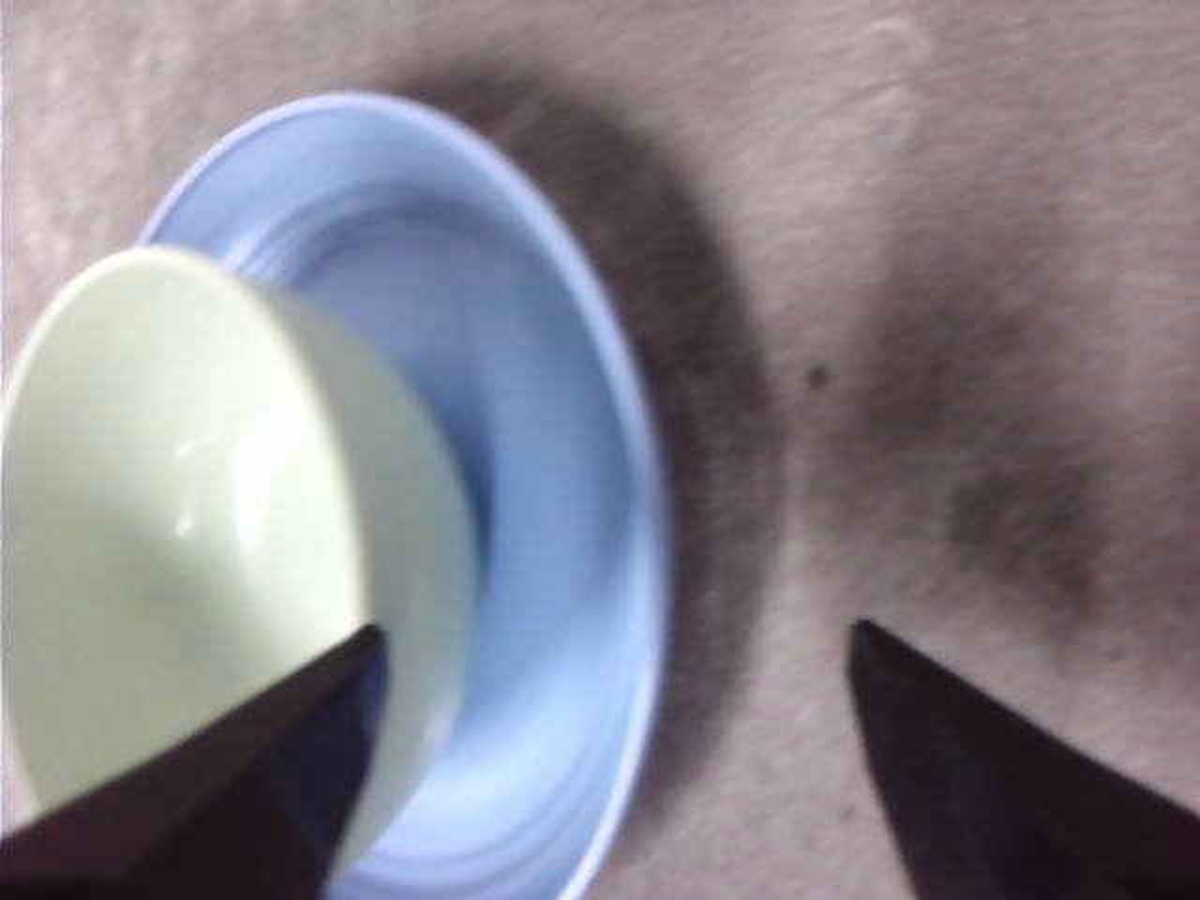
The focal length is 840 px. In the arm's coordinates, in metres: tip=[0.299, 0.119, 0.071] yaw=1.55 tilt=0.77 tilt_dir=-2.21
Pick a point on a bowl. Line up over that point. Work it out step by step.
Bowl: at (186, 524)
Spot straight below the gripper: (764, 616)
Gap right in the picture ≈ -0.151 m
Gap up in the picture ≈ 0.012 m
Picture right, in the arm's axes = (cos(yaw), sin(yaw)) = (cos(1.55), sin(1.55)) = (0.021, 1.000)
Picture up, in the arm's axes = (-sin(yaw), cos(yaw)) = (-1.000, 0.021)
Move = gap right × picture right + gap up × picture up = -0.151 × (0.021, 1.000) + 0.012 × (-1.000, 0.021) = (-0.015, -0.151) m
New position = tip + move = (0.299, 0.119) + (-0.015, -0.151) = (0.284, -0.032) m
Distance to move = √((-0.015)² + (-0.151)²) = 0.152 m
Lined up before moving (within 0.02 m)? 0.152 ≥ 0.02, so no
